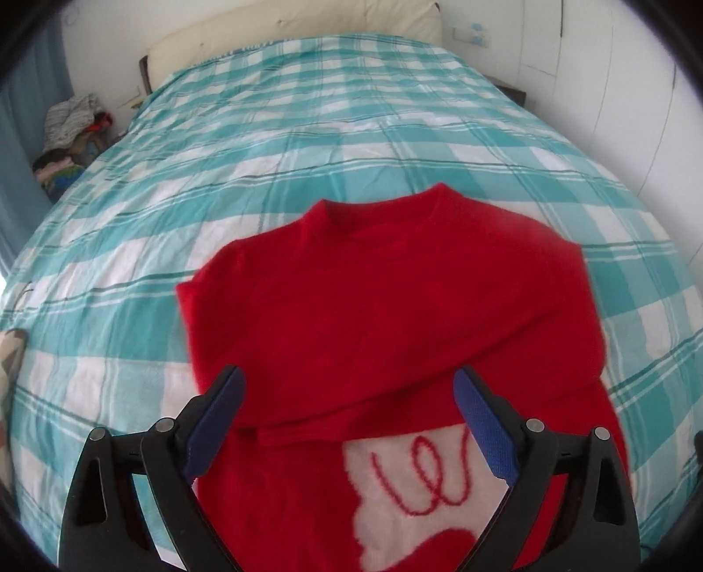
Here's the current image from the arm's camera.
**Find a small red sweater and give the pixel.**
x=374, y=317

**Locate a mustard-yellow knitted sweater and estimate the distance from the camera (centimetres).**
no mustard-yellow knitted sweater in view

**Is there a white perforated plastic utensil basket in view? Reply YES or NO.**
NO

